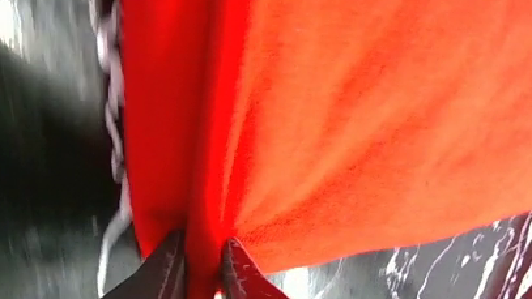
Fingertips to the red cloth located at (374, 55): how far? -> I estimate 3.1 inches.
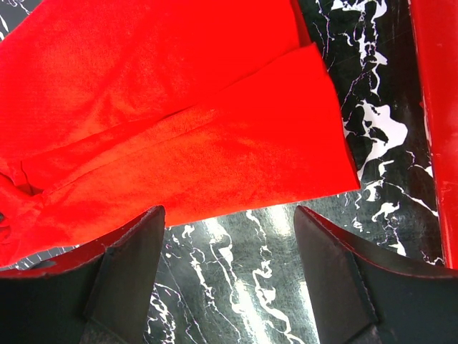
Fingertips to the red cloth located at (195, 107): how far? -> I estimate 4.6 inches.
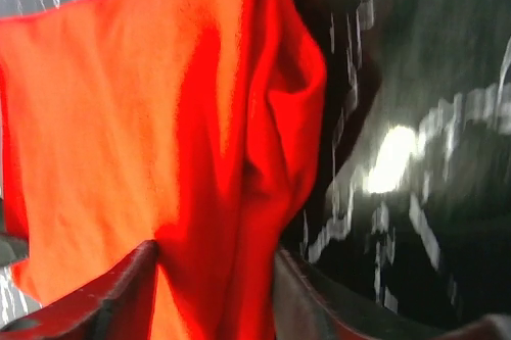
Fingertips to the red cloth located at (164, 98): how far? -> I estimate 2.2 inches.
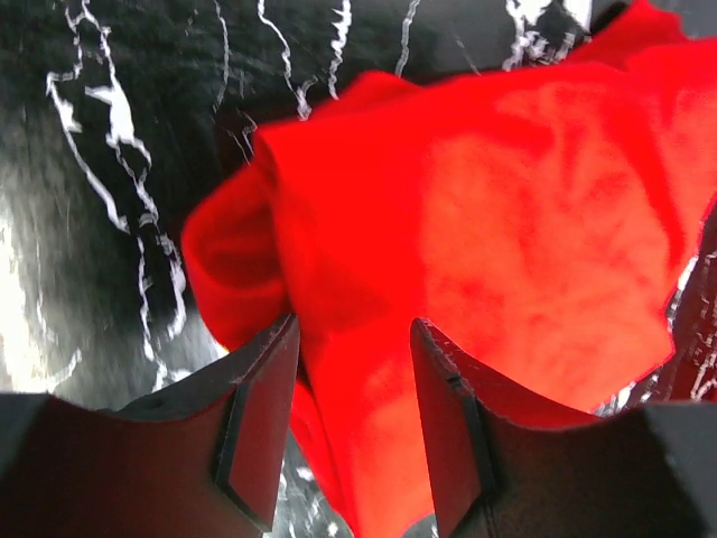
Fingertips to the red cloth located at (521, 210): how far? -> I estimate 3.3 inches.
